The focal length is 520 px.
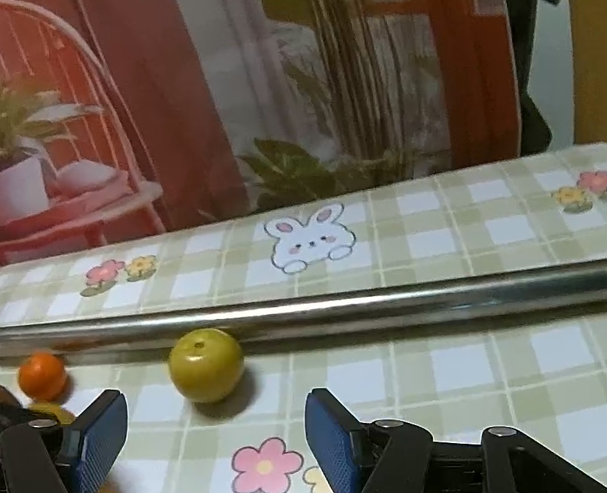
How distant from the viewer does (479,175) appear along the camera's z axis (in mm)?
464

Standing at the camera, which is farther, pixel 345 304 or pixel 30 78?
pixel 30 78

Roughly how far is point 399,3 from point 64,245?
1.899ft

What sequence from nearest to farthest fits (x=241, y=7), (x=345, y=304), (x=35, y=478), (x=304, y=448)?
(x=35, y=478) < (x=304, y=448) < (x=345, y=304) < (x=241, y=7)

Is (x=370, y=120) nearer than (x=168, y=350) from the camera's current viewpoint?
No

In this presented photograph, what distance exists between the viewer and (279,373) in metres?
0.33

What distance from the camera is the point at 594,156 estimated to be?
446 millimetres

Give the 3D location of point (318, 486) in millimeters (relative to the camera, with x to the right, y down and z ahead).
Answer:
(11, 128, 259)

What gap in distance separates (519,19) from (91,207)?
0.75m

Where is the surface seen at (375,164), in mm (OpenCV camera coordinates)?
(97, -108, 679)

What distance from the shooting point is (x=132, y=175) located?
2.211 ft

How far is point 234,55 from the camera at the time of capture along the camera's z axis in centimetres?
58.9

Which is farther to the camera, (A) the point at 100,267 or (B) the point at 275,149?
(B) the point at 275,149

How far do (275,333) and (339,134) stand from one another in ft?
1.26

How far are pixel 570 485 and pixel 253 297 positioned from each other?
337 mm

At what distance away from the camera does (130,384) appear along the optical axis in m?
0.35

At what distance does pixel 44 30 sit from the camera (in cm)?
53.8

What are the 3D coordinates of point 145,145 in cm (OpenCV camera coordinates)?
(-20.4, -13.5, 65.1)

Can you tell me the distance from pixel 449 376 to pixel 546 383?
61 mm

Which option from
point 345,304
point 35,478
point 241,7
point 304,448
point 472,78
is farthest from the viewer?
point 472,78

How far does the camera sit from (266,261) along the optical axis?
0.43 metres

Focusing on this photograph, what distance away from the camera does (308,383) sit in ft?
1.04

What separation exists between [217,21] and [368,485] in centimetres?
58.3
